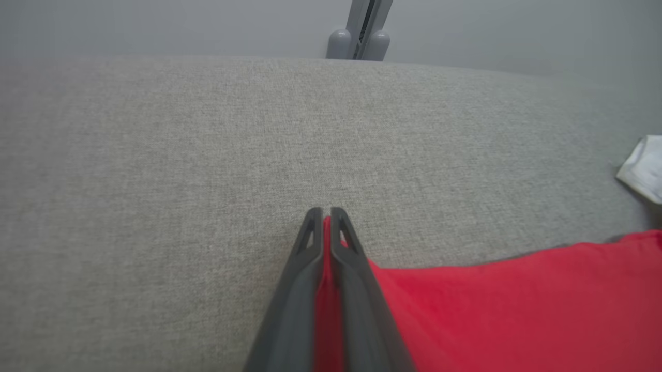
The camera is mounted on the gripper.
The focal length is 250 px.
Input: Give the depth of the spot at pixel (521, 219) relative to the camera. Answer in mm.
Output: 146
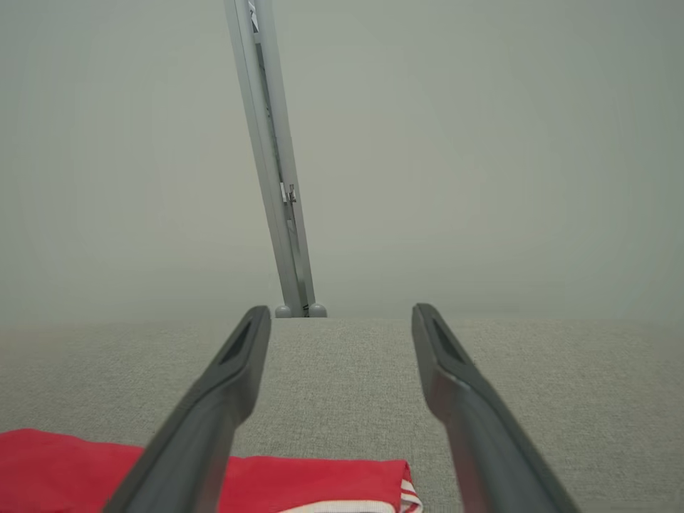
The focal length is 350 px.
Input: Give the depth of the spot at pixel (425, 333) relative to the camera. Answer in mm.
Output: 93
